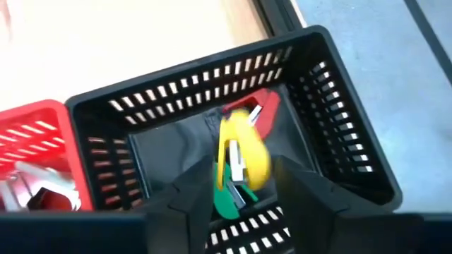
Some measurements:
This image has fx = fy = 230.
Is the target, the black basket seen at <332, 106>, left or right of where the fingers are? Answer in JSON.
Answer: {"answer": "right"}
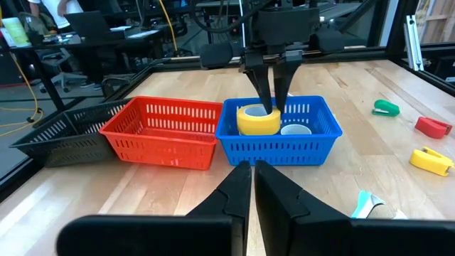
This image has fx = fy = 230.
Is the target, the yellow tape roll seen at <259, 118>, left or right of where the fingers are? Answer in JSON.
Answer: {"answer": "right"}
